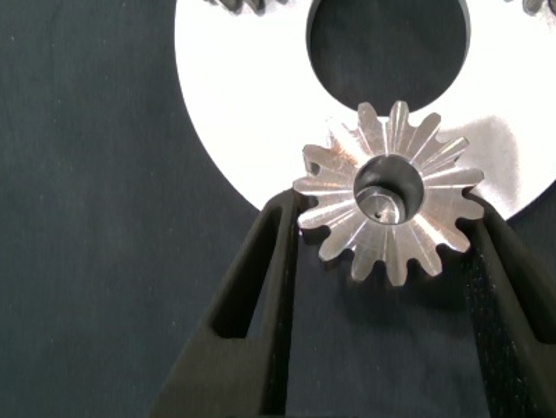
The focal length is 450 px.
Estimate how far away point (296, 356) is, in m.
0.16
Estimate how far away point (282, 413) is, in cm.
8.1
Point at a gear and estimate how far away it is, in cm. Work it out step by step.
Position in the image: (386, 184)
Opposite edges: (321, 255), (450, 140)
Span in pixels = sqrt((450 - 321)^2 + (255 - 140)^2) = 173 px
Actual span: about 4.1 cm
Depth = focal length * actual span / span in pixels = 450 * 4.1 / 173 = 10.7 cm
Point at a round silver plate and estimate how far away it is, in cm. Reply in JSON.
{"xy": [522, 102], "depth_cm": 13.3}
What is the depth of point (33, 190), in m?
0.16
